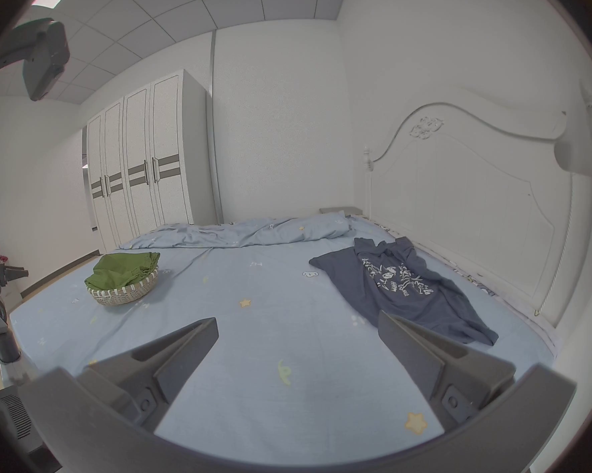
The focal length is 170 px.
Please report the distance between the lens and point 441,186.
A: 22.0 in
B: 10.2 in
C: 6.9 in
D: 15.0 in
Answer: A
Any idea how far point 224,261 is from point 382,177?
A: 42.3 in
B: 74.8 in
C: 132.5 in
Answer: A
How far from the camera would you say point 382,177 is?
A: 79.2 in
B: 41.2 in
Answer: B
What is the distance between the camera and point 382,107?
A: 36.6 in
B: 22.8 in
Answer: A
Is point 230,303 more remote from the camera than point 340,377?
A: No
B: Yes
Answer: B
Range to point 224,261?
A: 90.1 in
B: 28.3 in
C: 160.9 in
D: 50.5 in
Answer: B
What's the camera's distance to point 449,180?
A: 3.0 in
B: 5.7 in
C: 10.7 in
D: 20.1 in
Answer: D
